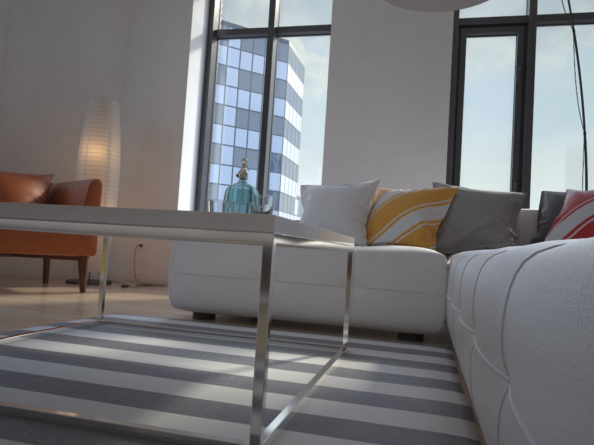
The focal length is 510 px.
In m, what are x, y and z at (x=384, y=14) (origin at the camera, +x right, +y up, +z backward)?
(0.73, 1.73, -4.27)

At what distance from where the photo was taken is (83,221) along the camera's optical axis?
1.03 meters

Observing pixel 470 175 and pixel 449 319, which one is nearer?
pixel 449 319

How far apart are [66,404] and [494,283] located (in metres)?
0.93

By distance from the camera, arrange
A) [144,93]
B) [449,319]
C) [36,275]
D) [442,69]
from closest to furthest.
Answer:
1. [449,319]
2. [442,69]
3. [36,275]
4. [144,93]

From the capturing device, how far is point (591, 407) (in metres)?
0.30

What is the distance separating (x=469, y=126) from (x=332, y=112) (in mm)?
1229

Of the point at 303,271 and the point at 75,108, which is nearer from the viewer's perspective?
the point at 303,271

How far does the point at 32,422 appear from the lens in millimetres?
1014

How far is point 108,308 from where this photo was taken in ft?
9.27

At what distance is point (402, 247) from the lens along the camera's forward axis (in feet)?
7.91

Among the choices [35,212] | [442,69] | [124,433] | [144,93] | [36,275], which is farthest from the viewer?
[144,93]

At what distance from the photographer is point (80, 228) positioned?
1.03 meters

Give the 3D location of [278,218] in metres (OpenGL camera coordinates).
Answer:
(-0.03, 0.01, -0.96)

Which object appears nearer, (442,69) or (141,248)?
(442,69)

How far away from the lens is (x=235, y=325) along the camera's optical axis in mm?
2414

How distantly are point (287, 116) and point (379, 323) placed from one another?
3.01 m

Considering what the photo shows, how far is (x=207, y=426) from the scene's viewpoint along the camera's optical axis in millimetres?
1051

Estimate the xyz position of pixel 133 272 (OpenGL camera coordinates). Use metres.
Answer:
(-1.48, -0.45, -4.66)

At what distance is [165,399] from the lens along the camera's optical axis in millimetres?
1217

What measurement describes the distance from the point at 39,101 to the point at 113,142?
0.82 m

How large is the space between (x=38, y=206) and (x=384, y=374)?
1098 mm

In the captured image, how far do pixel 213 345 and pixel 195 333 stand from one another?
0.22m
